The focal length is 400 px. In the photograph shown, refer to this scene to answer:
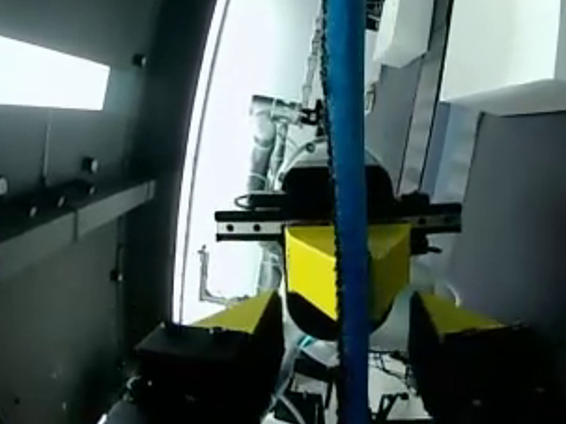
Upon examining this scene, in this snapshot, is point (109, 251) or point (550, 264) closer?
point (550, 264)

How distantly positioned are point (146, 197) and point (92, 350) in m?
2.141

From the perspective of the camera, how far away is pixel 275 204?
8.85 inches

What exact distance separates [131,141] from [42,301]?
2.425 meters

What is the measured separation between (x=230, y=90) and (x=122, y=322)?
366.0 cm

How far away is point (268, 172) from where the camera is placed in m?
1.698

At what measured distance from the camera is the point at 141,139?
4905 millimetres

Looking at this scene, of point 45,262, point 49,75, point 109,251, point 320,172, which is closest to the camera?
point 320,172

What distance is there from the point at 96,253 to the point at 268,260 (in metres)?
3.395

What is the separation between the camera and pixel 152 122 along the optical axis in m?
4.842

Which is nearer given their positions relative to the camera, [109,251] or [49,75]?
[49,75]

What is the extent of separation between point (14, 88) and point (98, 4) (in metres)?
2.301

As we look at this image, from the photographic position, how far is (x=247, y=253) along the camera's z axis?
501.8cm

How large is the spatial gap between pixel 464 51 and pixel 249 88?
171.59 inches

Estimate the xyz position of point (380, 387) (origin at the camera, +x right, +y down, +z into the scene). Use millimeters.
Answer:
(866, 1740, 3481)

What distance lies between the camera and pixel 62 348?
12.075 ft

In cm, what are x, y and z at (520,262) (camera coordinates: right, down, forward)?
(39.0, 9.8, 57.0)

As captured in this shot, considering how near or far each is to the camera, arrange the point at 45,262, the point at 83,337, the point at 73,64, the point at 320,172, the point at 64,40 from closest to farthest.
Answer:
the point at 320,172 → the point at 73,64 → the point at 64,40 → the point at 45,262 → the point at 83,337

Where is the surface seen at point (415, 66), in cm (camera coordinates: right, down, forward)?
(52.1, -57.5, 141.7)

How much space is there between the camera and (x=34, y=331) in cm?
314.5

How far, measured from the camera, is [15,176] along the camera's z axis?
8.662 ft

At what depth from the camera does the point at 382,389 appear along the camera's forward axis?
343.7cm

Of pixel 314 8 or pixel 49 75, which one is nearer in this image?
pixel 49 75
